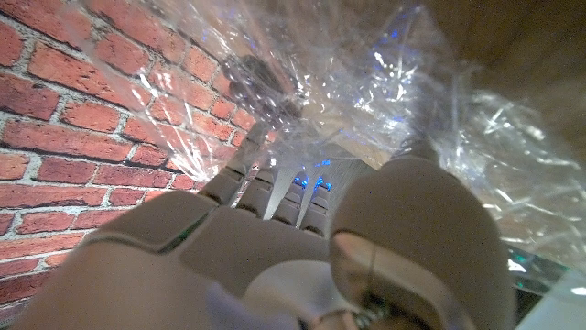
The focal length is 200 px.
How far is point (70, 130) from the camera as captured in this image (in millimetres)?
418

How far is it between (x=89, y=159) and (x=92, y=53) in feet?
0.726

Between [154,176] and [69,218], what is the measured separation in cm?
19.9

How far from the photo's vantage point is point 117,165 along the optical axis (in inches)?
20.58

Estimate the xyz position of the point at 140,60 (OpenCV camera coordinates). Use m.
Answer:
(-0.340, -0.225, 0.444)

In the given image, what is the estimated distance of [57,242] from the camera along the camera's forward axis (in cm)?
52.5

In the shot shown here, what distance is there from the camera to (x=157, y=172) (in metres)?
0.621

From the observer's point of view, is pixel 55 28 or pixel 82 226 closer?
pixel 55 28

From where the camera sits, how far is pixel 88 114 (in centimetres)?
42.5

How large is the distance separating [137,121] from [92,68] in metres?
0.128

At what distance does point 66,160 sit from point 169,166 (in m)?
0.221

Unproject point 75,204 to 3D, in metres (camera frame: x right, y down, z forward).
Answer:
(-0.546, 0.075, 0.503)

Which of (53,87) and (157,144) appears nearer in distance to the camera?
(53,87)

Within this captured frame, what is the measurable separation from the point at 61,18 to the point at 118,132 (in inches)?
8.25

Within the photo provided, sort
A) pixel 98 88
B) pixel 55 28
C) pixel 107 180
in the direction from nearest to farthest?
pixel 55 28 → pixel 98 88 → pixel 107 180

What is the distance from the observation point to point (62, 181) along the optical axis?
18.01 inches

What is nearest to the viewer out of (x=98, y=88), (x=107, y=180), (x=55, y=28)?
(x=55, y=28)

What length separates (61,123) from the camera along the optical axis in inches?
15.90

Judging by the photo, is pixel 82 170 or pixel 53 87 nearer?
pixel 53 87

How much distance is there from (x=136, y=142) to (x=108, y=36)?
0.736 ft

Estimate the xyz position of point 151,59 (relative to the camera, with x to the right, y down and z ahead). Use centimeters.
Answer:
(-32.6, -23.4, 45.8)

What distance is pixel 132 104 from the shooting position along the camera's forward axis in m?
0.475

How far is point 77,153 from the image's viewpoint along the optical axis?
0.449 metres
